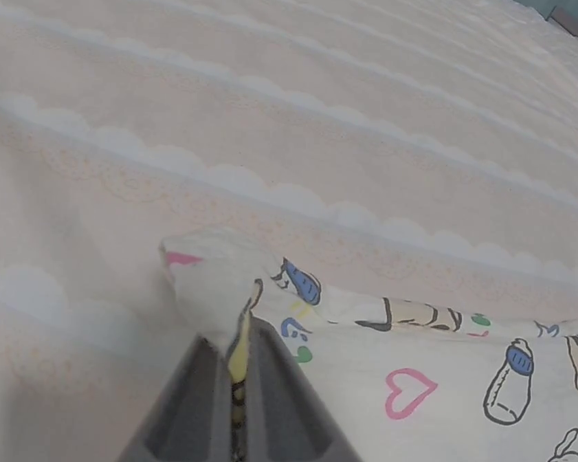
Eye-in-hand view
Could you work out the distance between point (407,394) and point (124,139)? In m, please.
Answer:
0.153 meters
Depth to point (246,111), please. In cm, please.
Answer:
18.3 centimeters
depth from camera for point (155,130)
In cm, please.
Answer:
15.5 centimeters
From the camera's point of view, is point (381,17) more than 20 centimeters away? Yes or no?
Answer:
yes
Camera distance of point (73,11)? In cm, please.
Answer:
18.1 centimeters
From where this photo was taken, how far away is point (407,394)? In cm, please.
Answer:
12.4 centimeters
